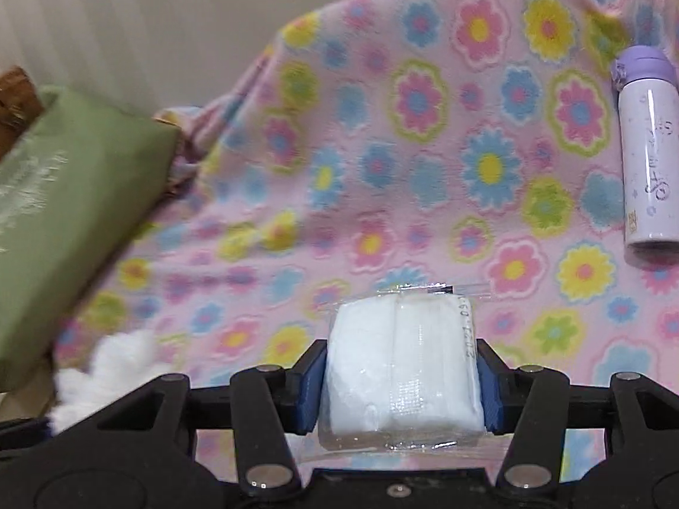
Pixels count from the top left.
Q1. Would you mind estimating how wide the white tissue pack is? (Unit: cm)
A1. 4.2

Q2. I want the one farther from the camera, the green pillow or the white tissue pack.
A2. green pillow

